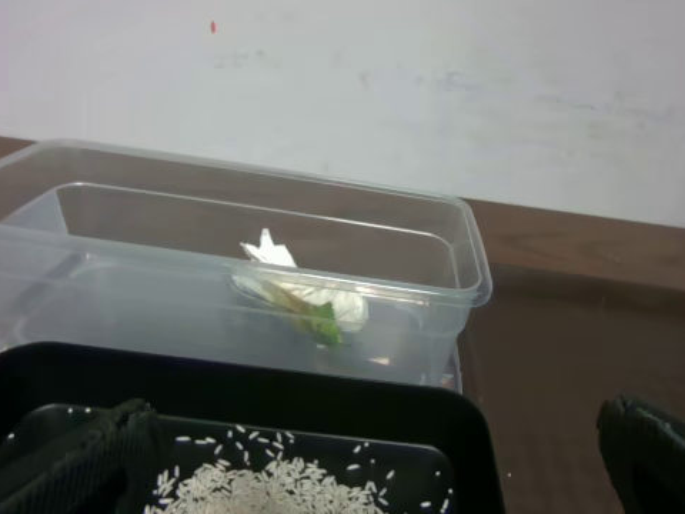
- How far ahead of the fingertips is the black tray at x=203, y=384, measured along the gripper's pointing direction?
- 13.5 centimeters
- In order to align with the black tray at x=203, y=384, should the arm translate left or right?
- left
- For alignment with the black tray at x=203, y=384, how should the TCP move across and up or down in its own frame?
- 9.9 centimeters left, 11.0 centimeters down
